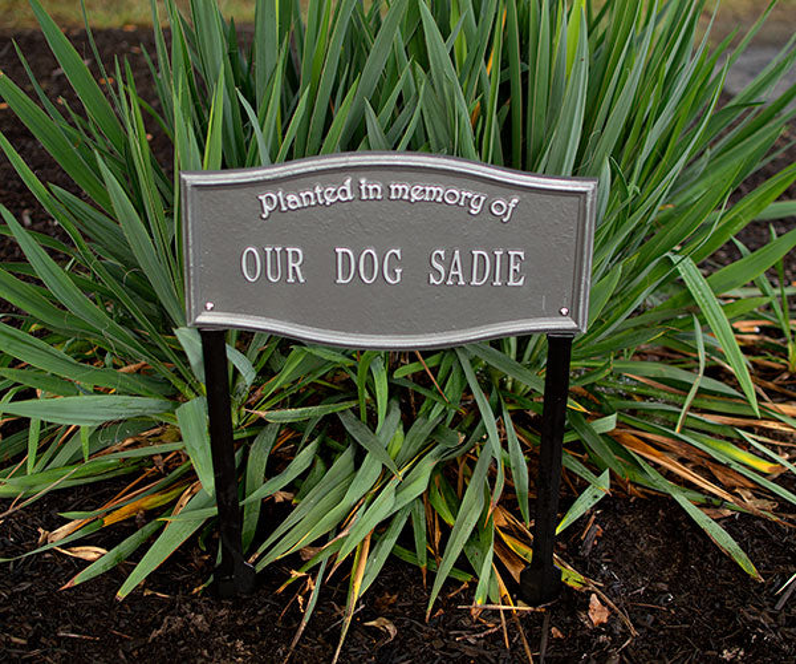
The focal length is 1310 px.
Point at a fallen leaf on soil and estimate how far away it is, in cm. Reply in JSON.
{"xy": [84, 553], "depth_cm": 139.4}
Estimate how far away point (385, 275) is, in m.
1.21
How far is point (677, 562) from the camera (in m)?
1.41
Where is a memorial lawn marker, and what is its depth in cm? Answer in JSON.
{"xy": [388, 284], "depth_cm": 121.3}
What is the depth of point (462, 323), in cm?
123.0
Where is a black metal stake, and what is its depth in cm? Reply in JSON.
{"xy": [223, 468], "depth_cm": 128.2}
